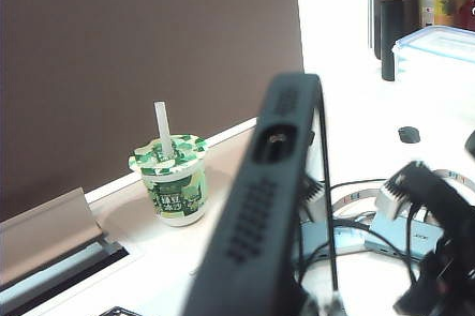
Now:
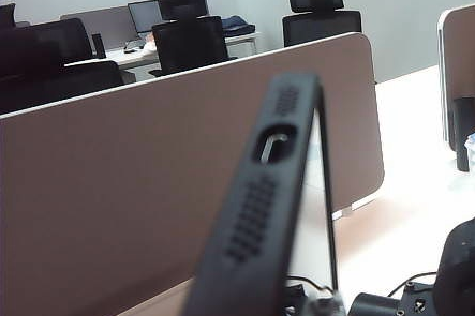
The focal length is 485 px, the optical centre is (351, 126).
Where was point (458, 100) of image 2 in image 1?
[386, 2]
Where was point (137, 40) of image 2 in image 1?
out of view
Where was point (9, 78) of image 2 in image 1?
out of view
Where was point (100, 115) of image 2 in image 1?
out of view
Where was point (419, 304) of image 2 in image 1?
moved
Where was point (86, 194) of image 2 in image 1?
out of view
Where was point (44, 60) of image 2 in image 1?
out of view
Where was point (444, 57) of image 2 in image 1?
out of view
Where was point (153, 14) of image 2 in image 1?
out of view
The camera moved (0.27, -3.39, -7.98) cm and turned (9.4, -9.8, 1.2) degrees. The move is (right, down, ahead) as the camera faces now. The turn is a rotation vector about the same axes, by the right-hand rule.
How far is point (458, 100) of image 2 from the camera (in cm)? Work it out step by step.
Match in image 1: (386, 2)
Lens distortion: small
Without the rotation = (386, 2) rotated by (-9.4, 9.8, -1.2) degrees = (467, 81)
Shift in y = 81 − 100 = -19 px
Pixels from centre = 81 − 126 = -45 px
Depth = (focal length × move down − pixels from centre × move ahead) / shift = (485 × (-3.39) − (-45) × (-7.98)) / (-19) = (-1644.15 − 359.1) / (-19) = -2003.25 / (-19) = 105.4 cm
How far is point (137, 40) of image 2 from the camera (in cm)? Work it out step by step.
Match in image 1: out of view, so can't triangulate
Estimated depth ≈ 386.5 cm
